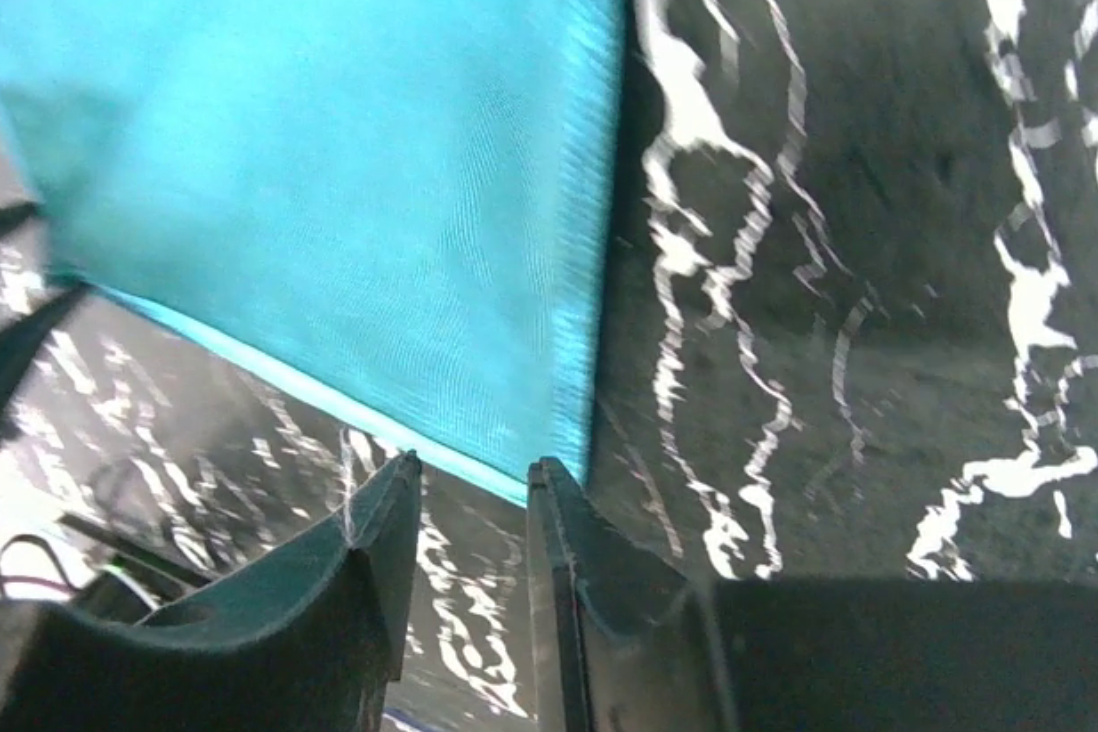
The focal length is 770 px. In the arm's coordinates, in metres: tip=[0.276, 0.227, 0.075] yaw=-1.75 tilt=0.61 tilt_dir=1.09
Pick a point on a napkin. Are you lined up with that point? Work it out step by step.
Napkin: pixel (342, 178)
Spot straight below the gripper: (593, 336)
Error right in the image: about -0.077 m
Error up in the image: about 0.019 m
Image right, in the arm's axes = (cos(yaw), sin(yaw)) = (cos(-1.75), sin(-1.75)) = (-0.178, -0.984)
Image up, in the arm's axes = (-sin(yaw), cos(yaw)) = (0.984, -0.178)
Move = error right * image right + error up * image up = -0.077 * (-0.178, -0.984) + 0.019 * (0.984, -0.178) = (0.032, 0.072) m
Target = tip + move = (0.276, 0.227) + (0.032, 0.072) = (0.308, 0.299) m
Length of the move = sqrt(0.032^2 + 0.072^2) = 0.079 m
Lined up (within 0.02 m)? 0.079 >= 0.02, so no
